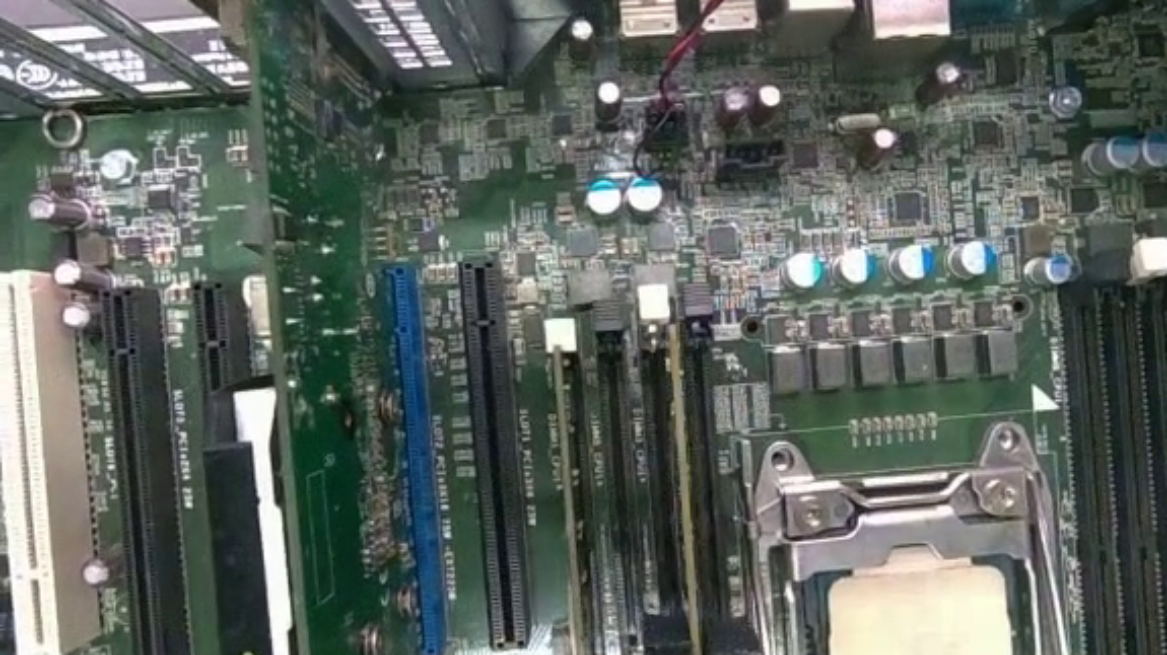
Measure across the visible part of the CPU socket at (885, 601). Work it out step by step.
Actual size ≈ 7.4 cm
Opposite edges: (755, 611), (1062, 589)
Size in pixels = √((1062 − 755)² + (611 − 589)²) = 308 px
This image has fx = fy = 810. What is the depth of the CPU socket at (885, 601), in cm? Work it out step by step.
Depth = focal length × actual size ÷ size in pixels = 810 × 7.4 ÷ 308 = 19.5 cm
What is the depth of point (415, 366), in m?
0.187
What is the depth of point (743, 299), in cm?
19.4
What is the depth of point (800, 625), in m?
0.190
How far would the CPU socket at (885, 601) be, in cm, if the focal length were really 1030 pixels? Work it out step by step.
Depth = focal length × actual size ÷ size in pixels = 1030 × 7.4 ÷ 308 = 24.7 cm
